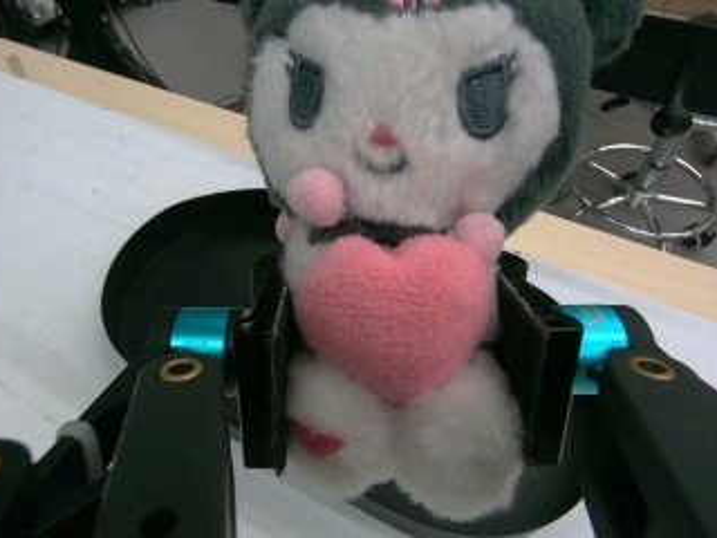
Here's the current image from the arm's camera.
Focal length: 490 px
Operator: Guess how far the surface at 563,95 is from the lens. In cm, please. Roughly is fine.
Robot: 7 centimetres.
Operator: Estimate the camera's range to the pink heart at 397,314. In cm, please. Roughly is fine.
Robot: 7 centimetres.
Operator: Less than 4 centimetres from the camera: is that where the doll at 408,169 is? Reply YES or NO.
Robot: NO.
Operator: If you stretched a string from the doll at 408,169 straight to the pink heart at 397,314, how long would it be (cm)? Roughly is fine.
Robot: 2 centimetres.
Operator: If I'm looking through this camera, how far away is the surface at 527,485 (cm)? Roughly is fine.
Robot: 25 centimetres.
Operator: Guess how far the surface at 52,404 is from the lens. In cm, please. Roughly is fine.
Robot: 27 centimetres.
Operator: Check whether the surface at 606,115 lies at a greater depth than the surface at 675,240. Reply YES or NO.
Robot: YES.
